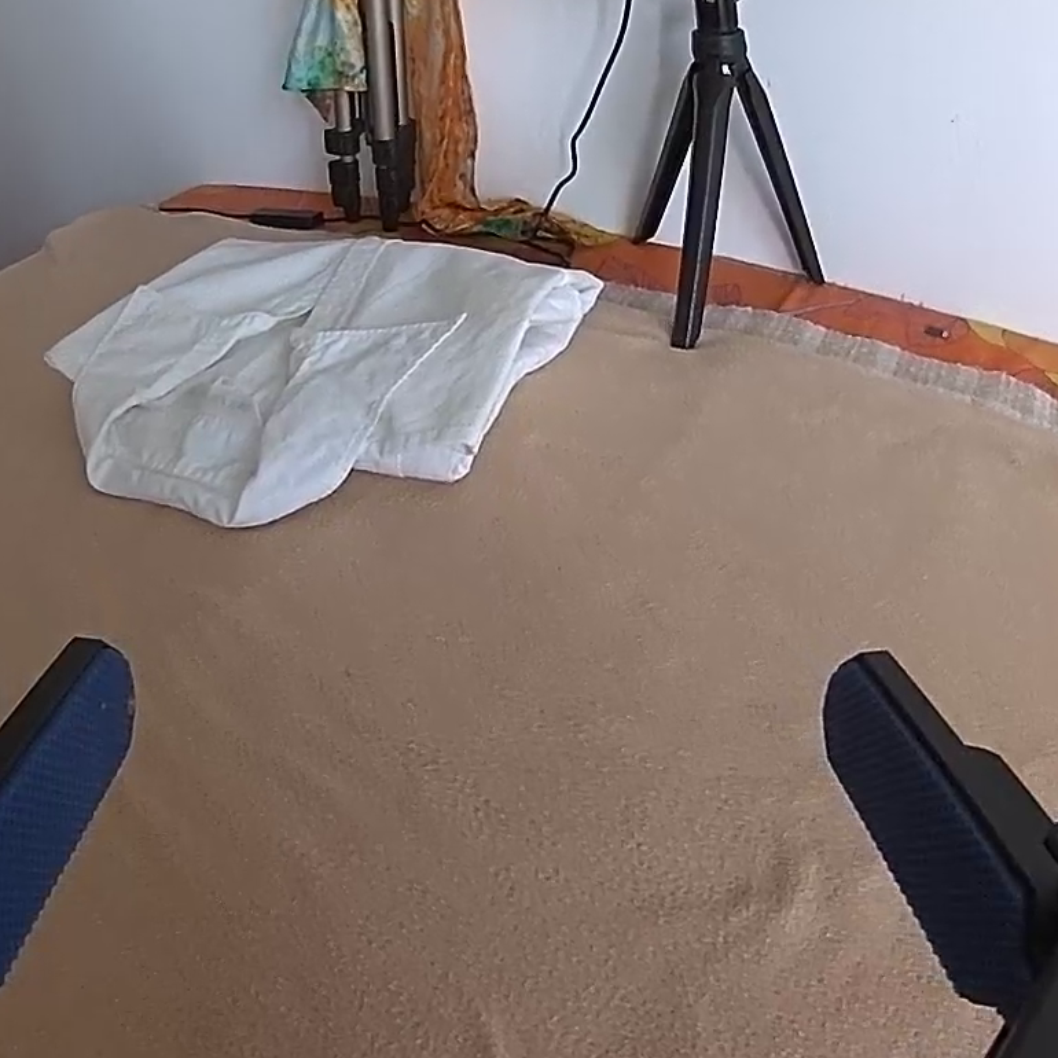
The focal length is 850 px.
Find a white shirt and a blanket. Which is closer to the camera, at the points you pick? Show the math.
White shirt: pixel (318, 385), depth: about 38.4 cm
Blanket: pixel (537, 783), depth: about 25.0 cm
Comparison: 25.0 < 38.4
Closer: blanket
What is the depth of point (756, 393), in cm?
42.1
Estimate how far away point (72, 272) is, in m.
0.633
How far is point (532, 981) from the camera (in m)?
0.194
